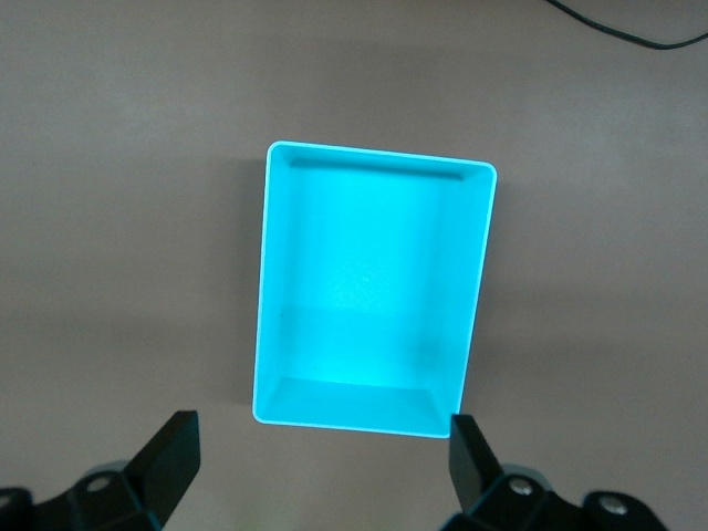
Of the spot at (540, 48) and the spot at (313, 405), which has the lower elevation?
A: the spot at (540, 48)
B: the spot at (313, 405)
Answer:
A
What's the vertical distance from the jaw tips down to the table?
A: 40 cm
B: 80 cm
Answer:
A
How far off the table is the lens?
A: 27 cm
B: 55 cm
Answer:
B
